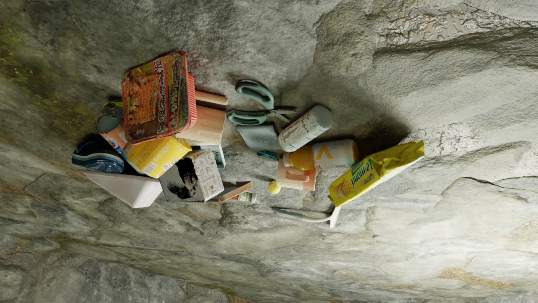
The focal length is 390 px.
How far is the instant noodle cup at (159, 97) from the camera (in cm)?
79.2
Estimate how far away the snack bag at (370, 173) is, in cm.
96.3
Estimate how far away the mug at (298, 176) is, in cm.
105.1
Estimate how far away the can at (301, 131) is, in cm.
89.2
